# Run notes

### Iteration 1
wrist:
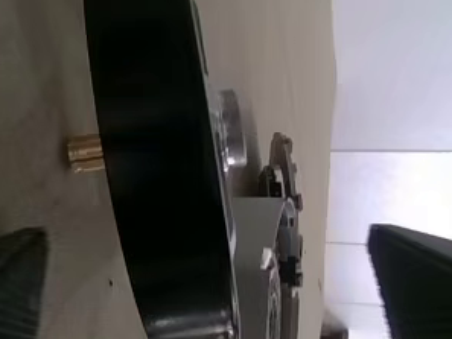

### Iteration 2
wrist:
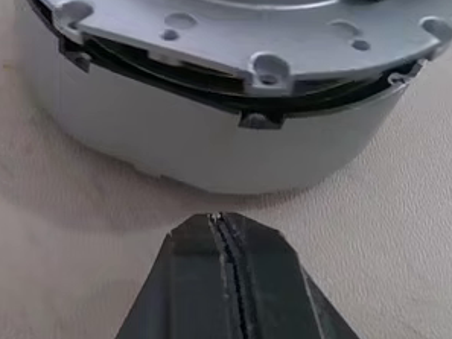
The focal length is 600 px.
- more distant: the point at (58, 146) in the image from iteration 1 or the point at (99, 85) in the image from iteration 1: The point at (58, 146) in the image from iteration 1.
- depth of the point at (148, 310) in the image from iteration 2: 7.0 cm.
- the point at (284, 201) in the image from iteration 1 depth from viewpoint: 22.7 cm.
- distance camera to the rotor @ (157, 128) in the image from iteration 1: 9.3 cm.
